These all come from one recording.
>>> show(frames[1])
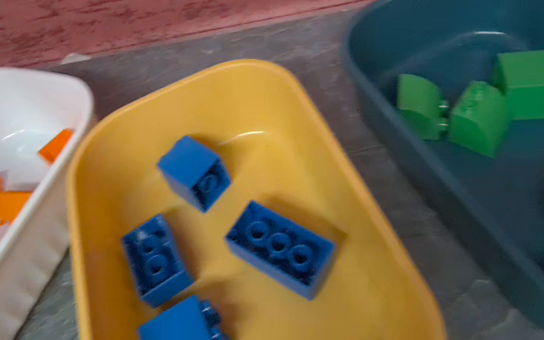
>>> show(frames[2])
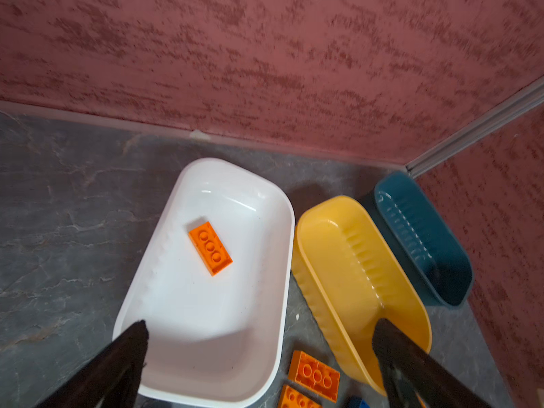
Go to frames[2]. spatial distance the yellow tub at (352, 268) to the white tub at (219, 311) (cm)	24.9
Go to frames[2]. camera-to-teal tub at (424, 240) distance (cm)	53.4
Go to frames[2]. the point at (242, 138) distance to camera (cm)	45.4
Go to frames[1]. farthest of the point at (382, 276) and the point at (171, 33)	point at (171, 33)
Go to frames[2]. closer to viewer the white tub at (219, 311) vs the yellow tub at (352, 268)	white tub
